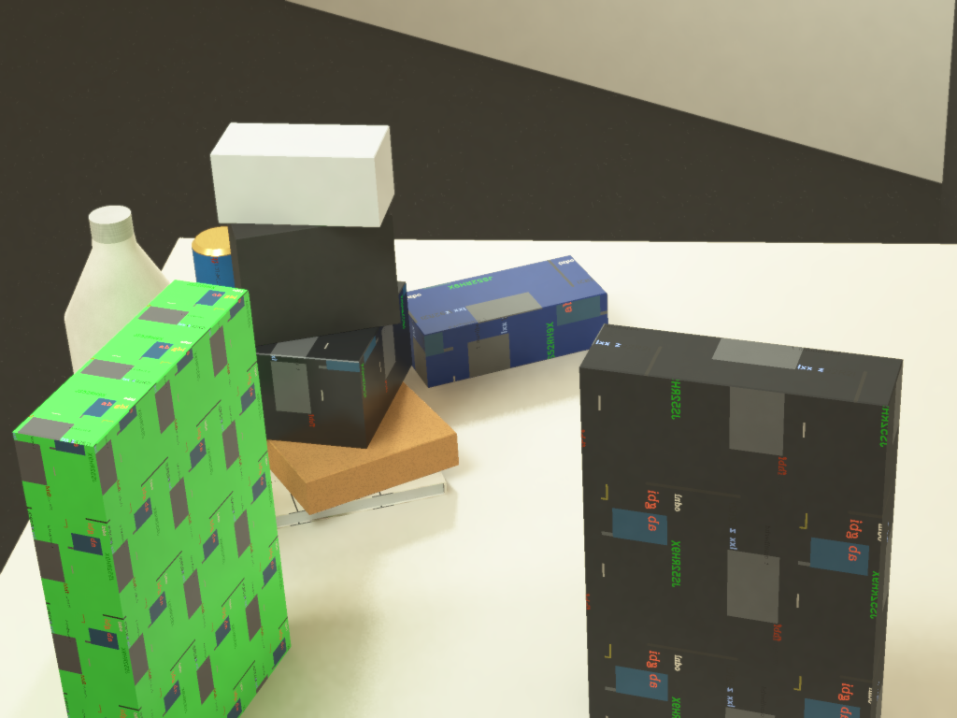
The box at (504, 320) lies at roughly 6.0 ft from the camera.
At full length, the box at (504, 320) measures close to 0.6 ft.
